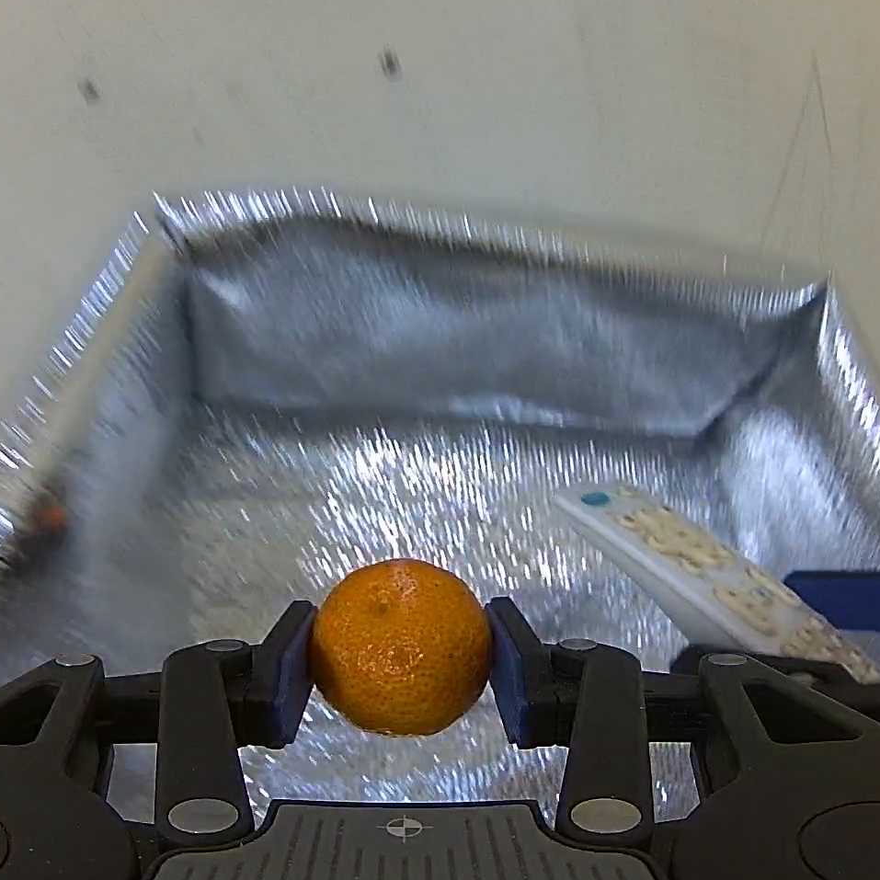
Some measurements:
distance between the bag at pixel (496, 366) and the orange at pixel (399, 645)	163 mm
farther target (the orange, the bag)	The bag
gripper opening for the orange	32 mm
